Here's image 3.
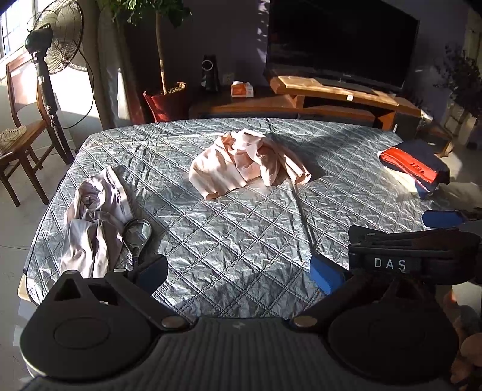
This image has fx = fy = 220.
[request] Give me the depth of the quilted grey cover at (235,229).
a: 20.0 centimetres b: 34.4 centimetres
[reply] b: 34.4 centimetres
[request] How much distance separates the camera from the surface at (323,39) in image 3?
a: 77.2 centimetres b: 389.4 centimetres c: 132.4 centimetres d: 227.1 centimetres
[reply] a: 77.2 centimetres
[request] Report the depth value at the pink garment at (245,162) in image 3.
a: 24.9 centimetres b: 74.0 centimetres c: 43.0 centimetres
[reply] c: 43.0 centimetres
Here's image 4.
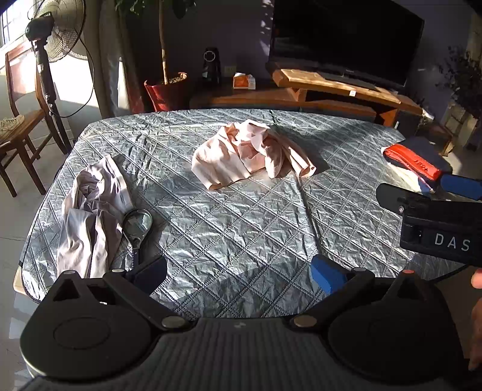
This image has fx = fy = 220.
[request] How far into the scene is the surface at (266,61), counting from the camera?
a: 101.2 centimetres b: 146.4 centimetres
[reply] a: 101.2 centimetres
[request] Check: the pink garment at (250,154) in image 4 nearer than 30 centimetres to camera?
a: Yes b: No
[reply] b: No
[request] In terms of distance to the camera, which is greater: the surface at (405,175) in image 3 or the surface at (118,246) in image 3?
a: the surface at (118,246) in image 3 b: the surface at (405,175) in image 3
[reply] b: the surface at (405,175) in image 3
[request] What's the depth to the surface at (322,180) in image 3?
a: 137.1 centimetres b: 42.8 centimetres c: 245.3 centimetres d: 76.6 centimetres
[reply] b: 42.8 centimetres
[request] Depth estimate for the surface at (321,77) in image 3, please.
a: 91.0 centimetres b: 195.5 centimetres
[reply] a: 91.0 centimetres
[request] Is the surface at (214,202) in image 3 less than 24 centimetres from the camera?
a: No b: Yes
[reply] a: No
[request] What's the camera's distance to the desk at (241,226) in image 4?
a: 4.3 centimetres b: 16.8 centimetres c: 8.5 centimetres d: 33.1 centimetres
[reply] d: 33.1 centimetres
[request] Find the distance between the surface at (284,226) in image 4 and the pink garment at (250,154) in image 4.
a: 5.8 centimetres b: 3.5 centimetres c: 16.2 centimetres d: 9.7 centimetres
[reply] c: 16.2 centimetres
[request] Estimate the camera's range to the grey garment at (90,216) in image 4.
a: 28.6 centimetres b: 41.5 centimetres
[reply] a: 28.6 centimetres
